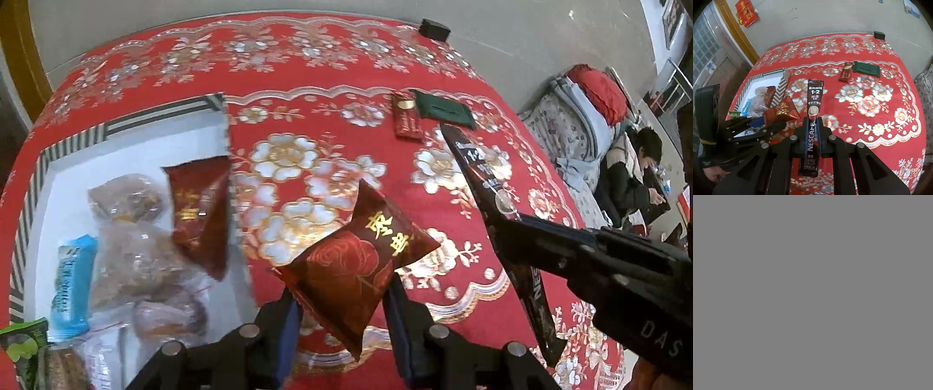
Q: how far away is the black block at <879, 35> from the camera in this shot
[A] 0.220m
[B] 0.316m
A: B
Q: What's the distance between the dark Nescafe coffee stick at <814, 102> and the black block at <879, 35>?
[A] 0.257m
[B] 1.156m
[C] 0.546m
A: C
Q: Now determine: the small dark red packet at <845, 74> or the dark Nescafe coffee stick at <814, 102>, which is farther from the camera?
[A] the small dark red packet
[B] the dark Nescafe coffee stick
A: A
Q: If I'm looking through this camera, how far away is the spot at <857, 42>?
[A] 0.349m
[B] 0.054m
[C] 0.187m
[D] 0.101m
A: A
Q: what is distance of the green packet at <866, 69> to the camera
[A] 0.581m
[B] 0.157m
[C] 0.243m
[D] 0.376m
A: C
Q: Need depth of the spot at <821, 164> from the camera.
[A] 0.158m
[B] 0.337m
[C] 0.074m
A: A
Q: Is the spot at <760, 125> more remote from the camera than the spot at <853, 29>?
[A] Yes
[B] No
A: B
